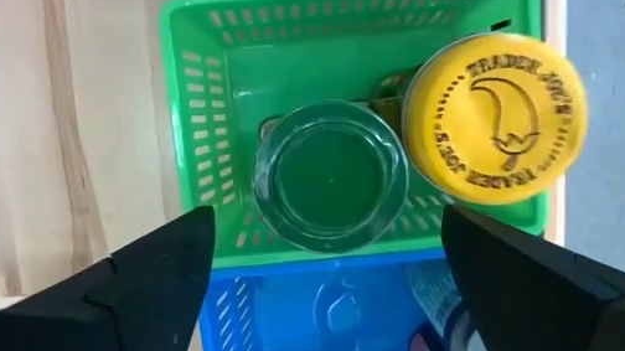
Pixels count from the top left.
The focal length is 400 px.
Query: Between the green-lidded jar at (329, 175) and the green bin at (194, 84), which is further from where the shot was taken?
Result: the green bin
Query: Depth estimate for the yellow-lidded jar at (496, 119), please. Measure in m.
Result: approximately 0.113 m
Query: From where this photo was taken, how far away is the point at (489, 166)? Measure in m.
Result: approximately 0.115 m
Query: What's the camera depth reading for the point at (404, 37)? Measure in m.
Result: approximately 0.213 m
Query: Give the depth of the point at (562, 158) relative to the camera. Measure in m.
Result: approximately 0.115 m
